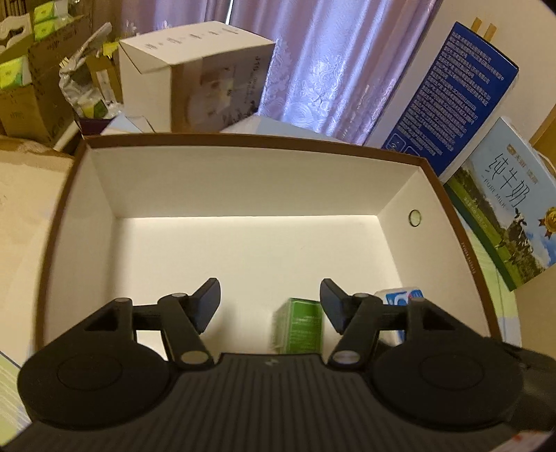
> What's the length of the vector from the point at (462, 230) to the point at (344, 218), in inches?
6.0in
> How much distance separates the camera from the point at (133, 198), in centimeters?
22.8cm
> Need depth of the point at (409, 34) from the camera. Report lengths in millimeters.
789mm
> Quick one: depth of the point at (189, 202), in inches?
9.9in
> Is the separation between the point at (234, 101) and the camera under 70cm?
yep
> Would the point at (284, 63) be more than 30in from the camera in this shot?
yep
